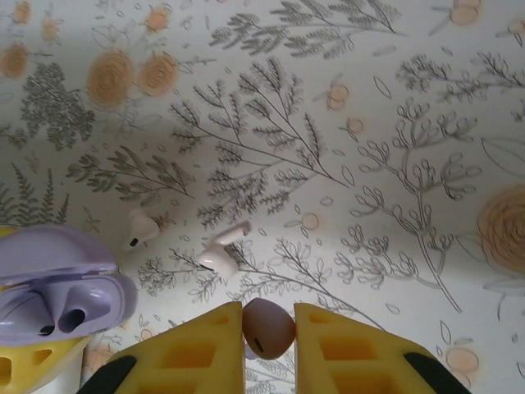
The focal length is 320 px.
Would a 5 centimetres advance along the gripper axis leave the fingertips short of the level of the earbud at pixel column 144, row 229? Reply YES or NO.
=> YES
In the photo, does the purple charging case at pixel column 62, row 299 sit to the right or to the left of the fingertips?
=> left
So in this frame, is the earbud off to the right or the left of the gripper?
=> left
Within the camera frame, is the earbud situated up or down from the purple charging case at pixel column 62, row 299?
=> up
